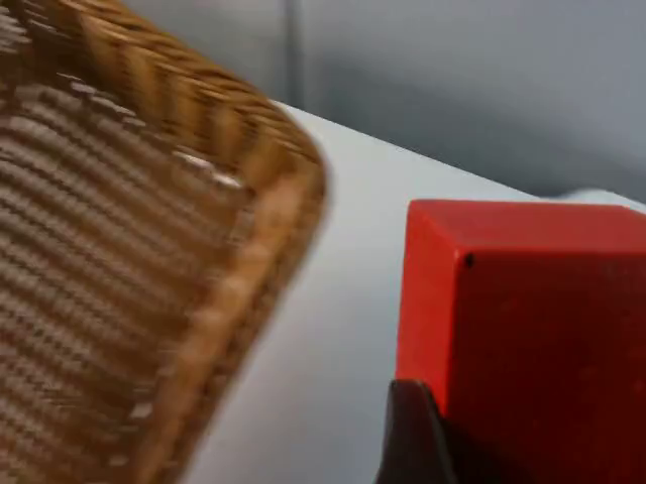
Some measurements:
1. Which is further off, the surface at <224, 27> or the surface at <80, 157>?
The surface at <224, 27>
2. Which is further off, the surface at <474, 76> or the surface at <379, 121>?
The surface at <379, 121>
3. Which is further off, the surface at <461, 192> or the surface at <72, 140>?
The surface at <461, 192>
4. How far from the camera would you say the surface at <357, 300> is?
478 mm
